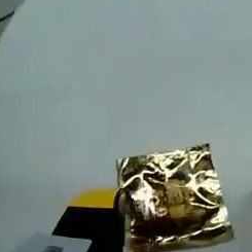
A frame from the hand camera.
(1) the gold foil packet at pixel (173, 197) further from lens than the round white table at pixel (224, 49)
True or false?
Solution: False
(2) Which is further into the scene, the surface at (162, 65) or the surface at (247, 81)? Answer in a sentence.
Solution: The surface at (162, 65) sits farther back.
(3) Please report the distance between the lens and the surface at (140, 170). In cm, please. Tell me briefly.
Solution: Approximately 14.3 cm.
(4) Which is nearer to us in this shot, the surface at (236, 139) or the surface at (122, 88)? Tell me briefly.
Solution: the surface at (236, 139)
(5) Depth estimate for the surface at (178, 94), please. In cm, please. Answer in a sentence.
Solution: The surface at (178, 94) sits about 16.1 cm away.
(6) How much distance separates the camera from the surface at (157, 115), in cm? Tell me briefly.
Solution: 15.7 cm, roughly.
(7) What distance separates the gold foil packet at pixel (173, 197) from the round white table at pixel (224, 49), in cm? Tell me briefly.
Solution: Around 13.2 cm.
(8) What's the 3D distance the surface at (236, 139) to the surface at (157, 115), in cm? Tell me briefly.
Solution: Looks like 5.8 cm.
